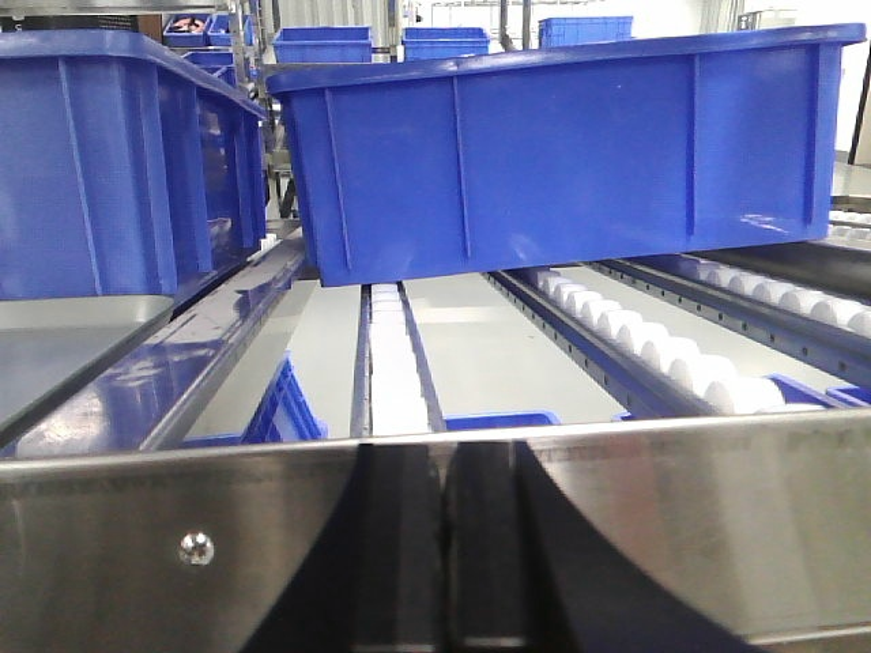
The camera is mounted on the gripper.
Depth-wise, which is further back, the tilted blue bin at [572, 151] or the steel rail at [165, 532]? The tilted blue bin.
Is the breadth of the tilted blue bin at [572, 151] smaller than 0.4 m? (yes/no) Yes.
